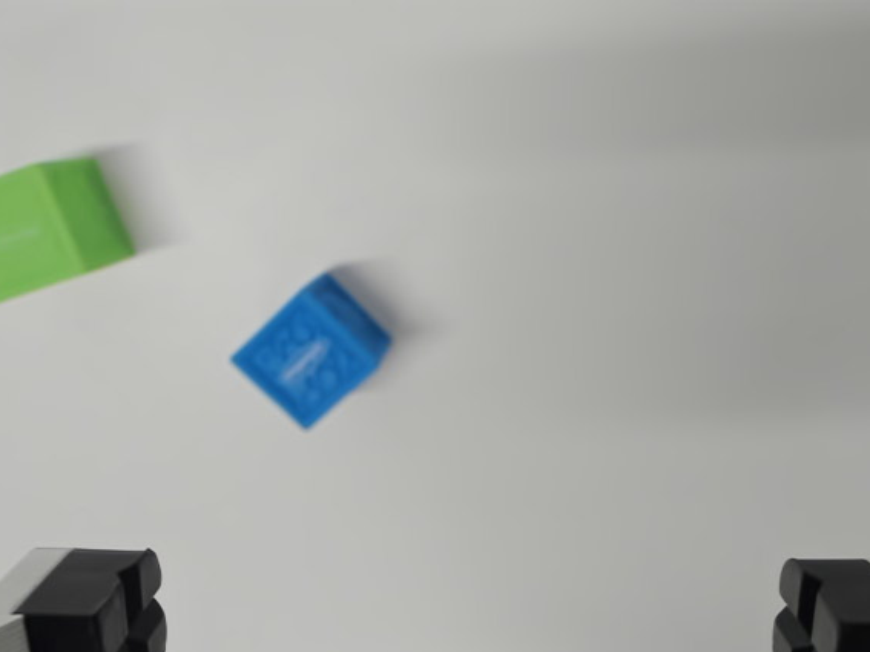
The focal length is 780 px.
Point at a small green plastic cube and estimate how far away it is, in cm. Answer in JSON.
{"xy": [49, 227], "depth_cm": 36.9}
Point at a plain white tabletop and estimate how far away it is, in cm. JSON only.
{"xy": [643, 307], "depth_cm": 42.3}
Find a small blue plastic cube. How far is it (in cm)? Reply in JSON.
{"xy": [312, 350], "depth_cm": 38.6}
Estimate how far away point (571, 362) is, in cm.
43.3
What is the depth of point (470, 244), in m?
0.42
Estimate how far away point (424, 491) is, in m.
0.46
